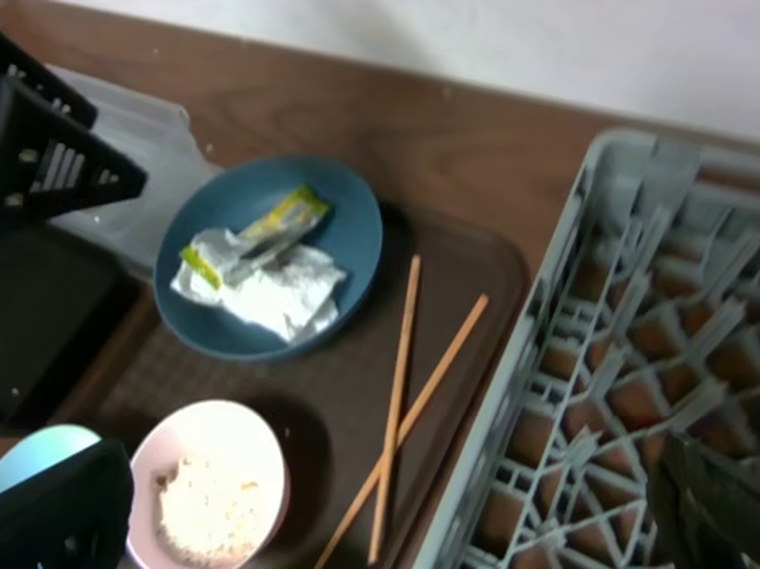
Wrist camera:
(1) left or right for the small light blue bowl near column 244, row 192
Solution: left
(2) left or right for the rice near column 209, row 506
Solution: left
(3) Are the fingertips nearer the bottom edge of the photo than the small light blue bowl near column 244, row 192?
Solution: yes
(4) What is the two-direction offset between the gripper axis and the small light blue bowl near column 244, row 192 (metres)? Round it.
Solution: left 0.13 metres and down 0.05 metres
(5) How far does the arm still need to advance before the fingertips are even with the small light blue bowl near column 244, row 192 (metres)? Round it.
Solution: 0.42 metres
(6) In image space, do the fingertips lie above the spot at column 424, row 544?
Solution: yes
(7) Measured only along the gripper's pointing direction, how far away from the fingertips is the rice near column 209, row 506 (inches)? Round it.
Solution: 8 inches
